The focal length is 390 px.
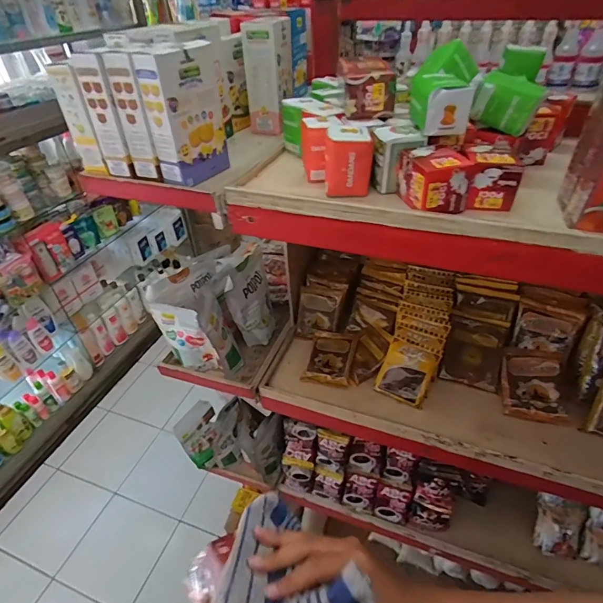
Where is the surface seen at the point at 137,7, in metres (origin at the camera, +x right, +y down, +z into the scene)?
(-0.715, -1.281, 1.709)

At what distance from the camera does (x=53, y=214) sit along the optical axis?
5.922 ft

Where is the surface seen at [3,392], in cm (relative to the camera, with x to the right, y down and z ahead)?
(-114.5, 34.9, 150.9)

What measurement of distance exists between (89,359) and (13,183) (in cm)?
83.8

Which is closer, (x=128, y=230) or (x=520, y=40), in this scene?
(x=520, y=40)

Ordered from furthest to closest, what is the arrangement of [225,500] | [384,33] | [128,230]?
[128,230] > [384,33] > [225,500]

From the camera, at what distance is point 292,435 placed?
95.9 centimetres

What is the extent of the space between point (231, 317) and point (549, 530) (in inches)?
32.69

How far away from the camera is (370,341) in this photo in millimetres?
816

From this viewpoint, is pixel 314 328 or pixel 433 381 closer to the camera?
pixel 433 381

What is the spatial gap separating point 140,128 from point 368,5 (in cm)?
42.9

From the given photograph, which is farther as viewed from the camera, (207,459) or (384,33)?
(384,33)

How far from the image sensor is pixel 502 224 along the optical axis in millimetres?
422

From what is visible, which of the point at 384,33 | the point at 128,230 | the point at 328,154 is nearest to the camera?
the point at 328,154

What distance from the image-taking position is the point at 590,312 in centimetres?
71.3

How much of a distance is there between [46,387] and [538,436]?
1.846 metres

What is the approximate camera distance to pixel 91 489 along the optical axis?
156.4 centimetres

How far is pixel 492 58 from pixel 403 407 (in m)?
0.792

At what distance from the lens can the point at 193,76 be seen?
1.615 feet

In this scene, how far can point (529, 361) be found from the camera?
29.34 inches

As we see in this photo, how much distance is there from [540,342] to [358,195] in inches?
20.13

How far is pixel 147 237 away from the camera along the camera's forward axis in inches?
85.47

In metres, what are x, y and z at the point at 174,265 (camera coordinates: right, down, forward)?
(-0.782, -0.223, 2.428)
